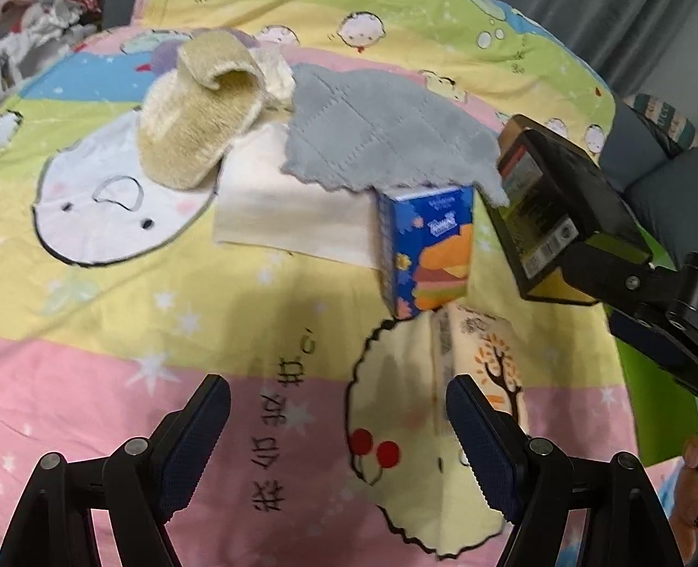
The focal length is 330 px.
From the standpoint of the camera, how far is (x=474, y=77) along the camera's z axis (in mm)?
468

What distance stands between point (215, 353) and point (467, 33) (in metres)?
0.606

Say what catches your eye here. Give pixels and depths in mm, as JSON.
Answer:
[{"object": "striped cartoon bedsheet", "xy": [72, 308], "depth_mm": 132}]

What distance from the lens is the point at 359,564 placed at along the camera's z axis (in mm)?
106

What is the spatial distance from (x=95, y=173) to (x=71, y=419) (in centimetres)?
16.9

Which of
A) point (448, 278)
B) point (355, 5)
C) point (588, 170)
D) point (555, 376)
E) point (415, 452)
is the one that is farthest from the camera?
point (355, 5)

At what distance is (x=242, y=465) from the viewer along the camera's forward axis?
12.5 centimetres

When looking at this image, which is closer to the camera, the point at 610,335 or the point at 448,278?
the point at 448,278

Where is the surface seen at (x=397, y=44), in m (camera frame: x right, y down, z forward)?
(0.082, -0.386, 0.435)

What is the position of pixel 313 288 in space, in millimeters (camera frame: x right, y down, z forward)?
(-20, 3, 189)

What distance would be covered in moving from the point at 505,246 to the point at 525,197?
4.6cm

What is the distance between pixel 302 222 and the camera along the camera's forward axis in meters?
0.178

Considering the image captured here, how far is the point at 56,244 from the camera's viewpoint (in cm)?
14.5

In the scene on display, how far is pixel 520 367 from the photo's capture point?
203 millimetres

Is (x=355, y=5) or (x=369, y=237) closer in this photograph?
(x=369, y=237)

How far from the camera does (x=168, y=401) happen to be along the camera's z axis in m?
0.131

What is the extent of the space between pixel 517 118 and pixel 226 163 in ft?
0.815

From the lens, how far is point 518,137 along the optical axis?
244 millimetres
